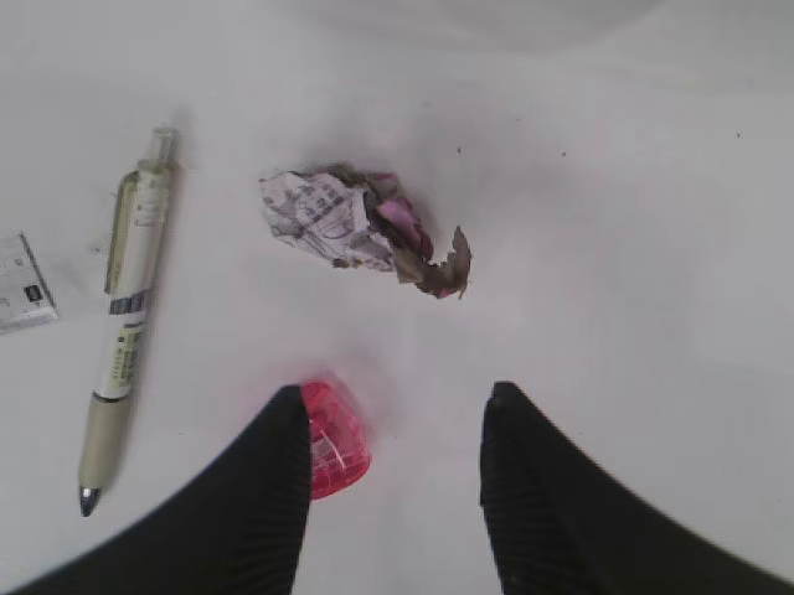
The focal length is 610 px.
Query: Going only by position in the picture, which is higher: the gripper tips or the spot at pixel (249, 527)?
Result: The gripper tips.
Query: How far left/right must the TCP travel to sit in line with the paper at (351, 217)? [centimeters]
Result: 1.2 cm left.
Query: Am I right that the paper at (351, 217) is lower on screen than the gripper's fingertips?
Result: No.
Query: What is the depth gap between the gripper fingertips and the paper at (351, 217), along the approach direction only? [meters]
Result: 0.089 m.
